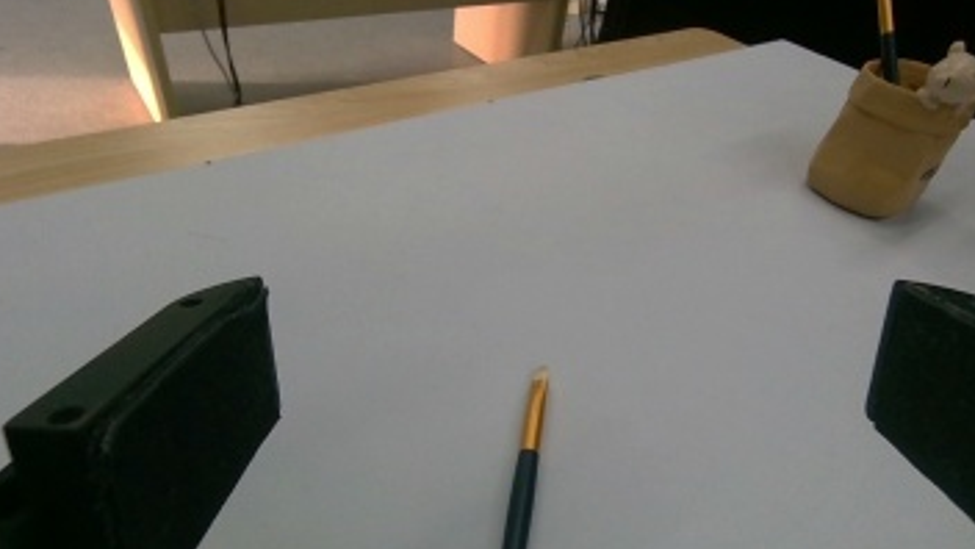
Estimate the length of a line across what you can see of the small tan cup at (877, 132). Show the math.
True size ≈ 6.5 cm
Endpoints: (842, 109), (934, 170)
Apparent size = √((934 - 842)² + (170 - 109)²) = 110 px
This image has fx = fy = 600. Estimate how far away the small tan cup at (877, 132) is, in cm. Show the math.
Depth = focal length · true size / apparent size = 600 · 6.5 / 110 = 35.5 cm
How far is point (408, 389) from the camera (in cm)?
23.2
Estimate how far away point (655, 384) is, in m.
0.250
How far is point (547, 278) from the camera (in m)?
0.293
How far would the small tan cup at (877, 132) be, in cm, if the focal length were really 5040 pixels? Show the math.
Depth = focal length · true size / apparent size = 5040 · 6.5 / 110 = 297.8 cm
